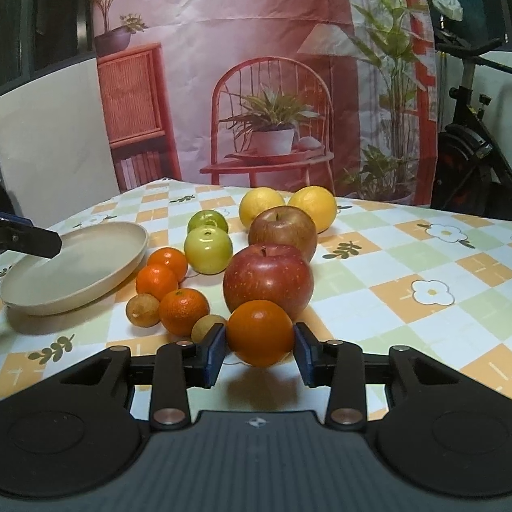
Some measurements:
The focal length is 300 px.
Input: How wide does the round orange at [260, 334] measure, in cm? Return JSON.
Output: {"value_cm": 3.0}
Input: Tell me which of the plate at [96, 259] and the red apple at [264, 272] sits nearer to the lens. Return JSON.
Output: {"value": "red apple"}
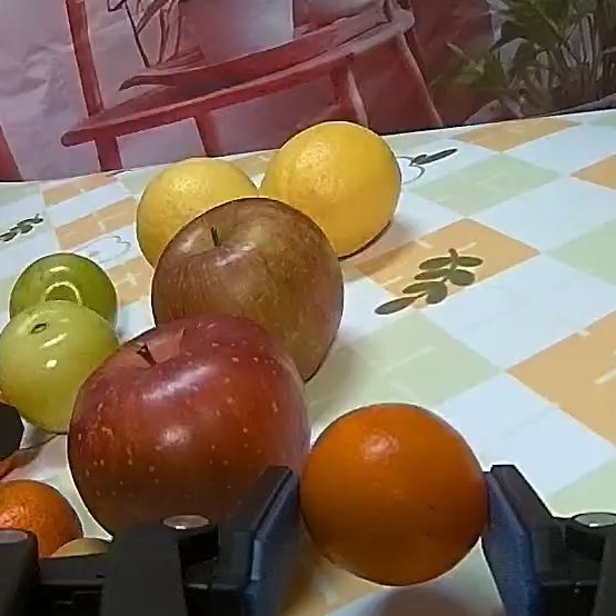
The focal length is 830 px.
Input: Tell me which of the round orange at [393, 497] and the red apple at [196, 407] sits nearer to the lens. Return JSON.
Output: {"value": "round orange"}
